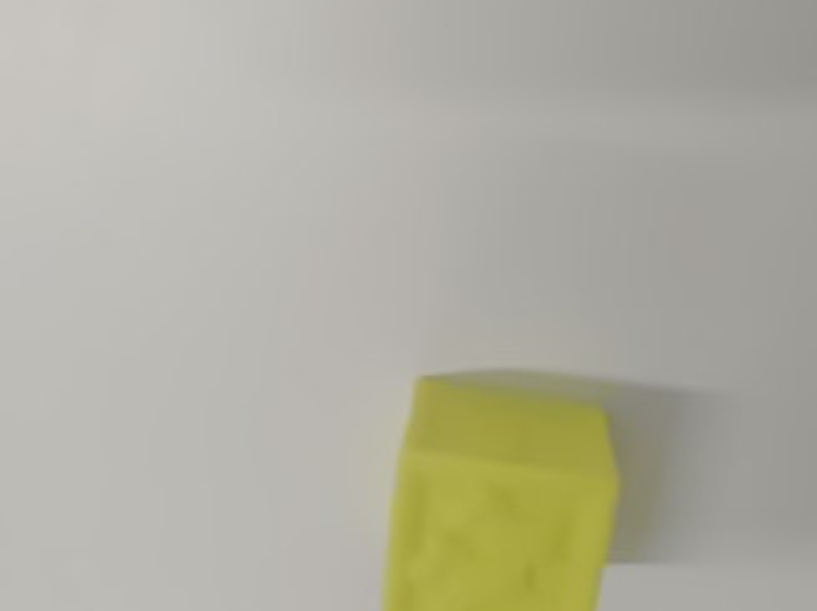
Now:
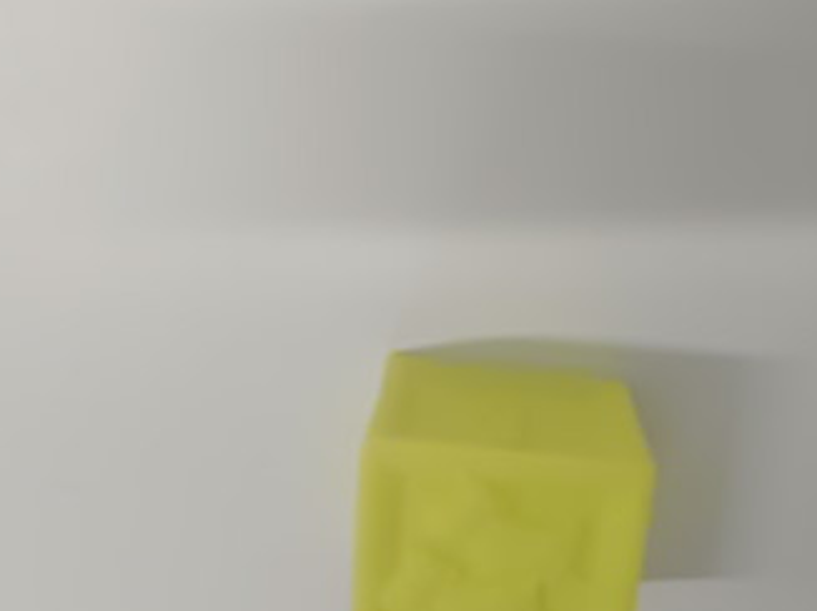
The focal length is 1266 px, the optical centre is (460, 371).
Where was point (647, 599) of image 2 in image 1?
[615, 577]
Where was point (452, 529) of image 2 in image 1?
[463, 521]
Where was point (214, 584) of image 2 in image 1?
[270, 552]
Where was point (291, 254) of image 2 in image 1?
[343, 296]
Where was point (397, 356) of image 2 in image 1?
[424, 381]
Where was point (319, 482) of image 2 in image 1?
[357, 475]
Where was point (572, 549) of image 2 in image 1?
[554, 540]
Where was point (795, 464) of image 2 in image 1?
[736, 475]
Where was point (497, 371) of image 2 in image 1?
[502, 394]
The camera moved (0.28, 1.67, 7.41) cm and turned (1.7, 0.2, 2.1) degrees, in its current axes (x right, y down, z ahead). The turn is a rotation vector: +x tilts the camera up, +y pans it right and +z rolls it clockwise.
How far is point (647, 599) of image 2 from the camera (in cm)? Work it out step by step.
Match in image 1: (615, 577)
Lens distortion: small
Without the rotation = (615, 577) rotated by (-1.7, -0.2, -2.1) degrees = (619, 610)
Disparity in x = 619 - 647 = -28 px
Pixels from centre = 619 - 460 = 159 px
Depth = (focal length * move right - pixels from centre * move ahead) / disparity = (1266 * 0.28 - 159 * 7.41) / (-28) = (354.48 - 1178.19) / (-28) = -823.71 / (-28) = 29.4 cm
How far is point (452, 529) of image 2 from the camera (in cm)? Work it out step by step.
Match in image 1: (463, 521)
Lens distortion: small
Without the rotation = (463, 521) rotated by (-1.7, -0.2, -2.1) degrees = (465, 559)
Disparity in y = 559 - 529 = 30 px
Pixels from centre = 559 - 371 = 188 px
Depth = (focal length * move down - pixels from centre * move ahead) / disparity = (1266 * 1.67 - 188 * 7.41) / 30 = (2114.22 - 1393.08) / 30 = 721.14 / 30 = 24.0 cm
